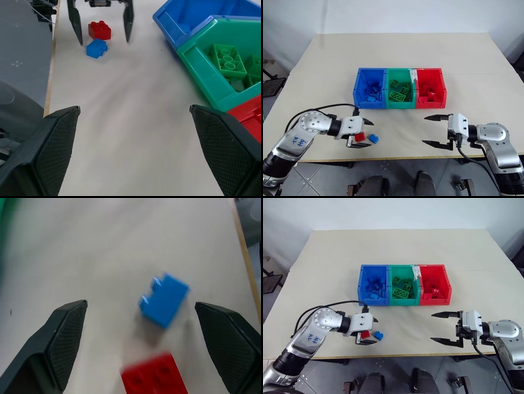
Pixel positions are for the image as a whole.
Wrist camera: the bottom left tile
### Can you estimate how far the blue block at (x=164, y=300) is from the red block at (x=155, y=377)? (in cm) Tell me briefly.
Looks like 4.8 centimeters.

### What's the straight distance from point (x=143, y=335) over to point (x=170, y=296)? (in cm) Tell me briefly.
Estimated: 3.5 centimeters.

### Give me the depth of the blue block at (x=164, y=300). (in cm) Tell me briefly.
Maybe 10.9 centimeters.

